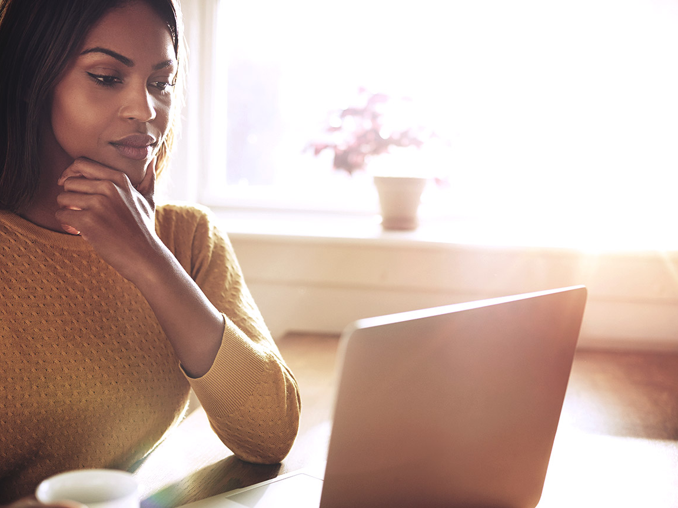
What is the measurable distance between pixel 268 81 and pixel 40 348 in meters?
1.65

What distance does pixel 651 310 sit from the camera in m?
1.97

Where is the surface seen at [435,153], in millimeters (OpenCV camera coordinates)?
(325, -339, 2315)

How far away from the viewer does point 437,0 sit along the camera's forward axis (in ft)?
7.52

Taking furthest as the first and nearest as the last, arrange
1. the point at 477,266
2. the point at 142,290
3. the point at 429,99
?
1. the point at 429,99
2. the point at 477,266
3. the point at 142,290

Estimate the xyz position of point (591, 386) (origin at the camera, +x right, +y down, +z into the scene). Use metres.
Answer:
(0.55, 0.29, 1.50)

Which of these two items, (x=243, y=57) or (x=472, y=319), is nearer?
(x=472, y=319)

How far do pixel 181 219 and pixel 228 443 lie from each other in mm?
419

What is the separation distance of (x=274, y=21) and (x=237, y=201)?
64 centimetres

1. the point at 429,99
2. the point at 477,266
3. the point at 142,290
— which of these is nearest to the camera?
the point at 142,290

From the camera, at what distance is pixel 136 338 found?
1.02m

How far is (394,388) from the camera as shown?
1.84 ft

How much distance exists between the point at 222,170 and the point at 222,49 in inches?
16.5

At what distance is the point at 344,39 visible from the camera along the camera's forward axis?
2343 millimetres

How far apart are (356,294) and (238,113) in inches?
32.2

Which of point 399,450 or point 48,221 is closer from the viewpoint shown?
point 399,450

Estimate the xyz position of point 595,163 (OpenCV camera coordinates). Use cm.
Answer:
(85, -30, 228)

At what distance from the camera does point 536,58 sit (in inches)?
89.7

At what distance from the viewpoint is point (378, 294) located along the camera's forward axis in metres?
2.06

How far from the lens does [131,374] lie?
100cm

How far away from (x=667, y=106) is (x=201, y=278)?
1.66 meters

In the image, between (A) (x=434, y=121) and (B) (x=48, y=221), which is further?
(A) (x=434, y=121)

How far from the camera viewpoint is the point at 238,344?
36.9 inches
